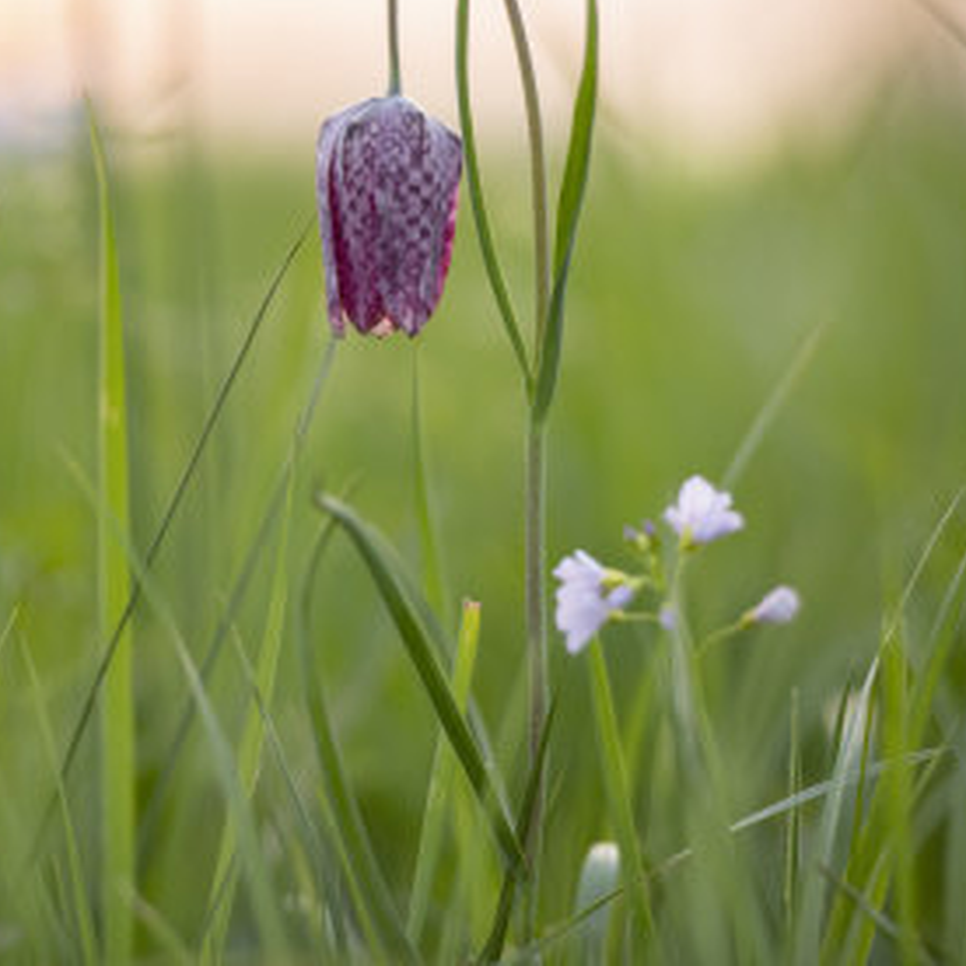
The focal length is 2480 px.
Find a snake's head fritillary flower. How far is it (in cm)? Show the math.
Location: (386, 215)
Edge pixels: (379, 334), (390, 96)
Size in pixels = √((390 − 379)² + (334 − 96)²) = 238 px
Real size ≈ 3.9 cm
Depth = focal length × real size ÷ size in pixels = 2480 × 3.9 ÷ 238 = 40.6 cm
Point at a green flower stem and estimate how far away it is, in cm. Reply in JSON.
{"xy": [488, 250], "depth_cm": 34.7}
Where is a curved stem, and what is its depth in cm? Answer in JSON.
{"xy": [467, 120], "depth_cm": 35.9}
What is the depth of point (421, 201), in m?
0.401
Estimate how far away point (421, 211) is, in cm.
40.2
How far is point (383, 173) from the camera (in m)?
0.402
